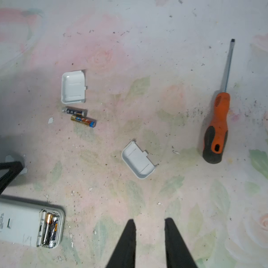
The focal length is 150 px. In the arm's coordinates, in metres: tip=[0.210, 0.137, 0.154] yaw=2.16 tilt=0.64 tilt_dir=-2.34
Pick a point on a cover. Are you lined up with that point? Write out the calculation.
Cover: pixel (138, 159)
Going straight down, the gripper lands at: (161, 190)
Gap right in the image ≈ -0.035 m
Gap up in the image ≈ 0.044 m
Image right, in the arm's axes = (cos(yaw), sin(yaw)) = (cos(2.16), sin(2.16)) = (-0.556, 0.831)
Image up, in the arm's axes = (-sin(yaw), cos(yaw)) = (-0.831, -0.556)
Move = gap right × image right + gap up × image up = -0.035 × (-0.556, 0.831) + 0.044 × (-0.831, -0.556) = (-0.017, -0.054) m
Target = tip + move = (0.210, 0.137) + (-0.017, -0.054) = (0.193, 0.083) m
Length of the move = √((-0.017)² + (-0.054)²) = 0.057 m
Lined up (within 0.02 m)? 0.057 ≥ 0.02, so no
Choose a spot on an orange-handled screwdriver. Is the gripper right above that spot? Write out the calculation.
Orange-handled screwdriver: pixel (217, 129)
Going straight down, the gripper lands at: (161, 190)
Gap right in the image ≈ 0.081 m
Gap up in the image ≈ 0.082 m
Image right, in the arm's axes = (cos(yaw), sin(yaw)) = (cos(2.16), sin(2.16)) = (-0.556, 0.831)
Image up, in the arm's axes = (-sin(yaw), cos(yaw)) = (-0.831, -0.556)
Move = gap right × image right + gap up × image up = 0.081 × (-0.556, 0.831) + 0.082 × (-0.831, -0.556) = (-0.113, 0.022) m
Target = tip + move = (0.210, 0.137) + (-0.113, 0.022) = (0.097, 0.159) m
Length of the move = √((-0.113)² + 0.022²) = 0.115 m
Lined up (within 0.02 m)? 0.115 ≥ 0.02, so no
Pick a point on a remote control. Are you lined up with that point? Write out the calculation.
Remote control: pixel (19, 226)
Going straight down, the gripper lands at: (161, 190)
Gap right in the image ≈ -0.223 m
Gap up in the image ≈ -0.052 m
Image right, in the arm's axes = (cos(yaw), sin(yaw)) = (cos(2.16), sin(2.16)) = (-0.556, 0.831)
Image up, in the arm's axes = (-sin(yaw), cos(yaw)) = (-0.831, -0.556)
Move = gap right × image right + gap up × image up = -0.223 × (-0.556, 0.831) + (-0.052) × (-0.831, -0.556) = (0.167, -0.156) m
Target = tip + move = (0.210, 0.137) + (0.167, -0.156) = (0.377, -0.019) m
Length of the move = √(0.167² + (-0.156)²) = 0.229 m
Lined up (within 0.02 m)? 0.229 ≥ 0.02, so no
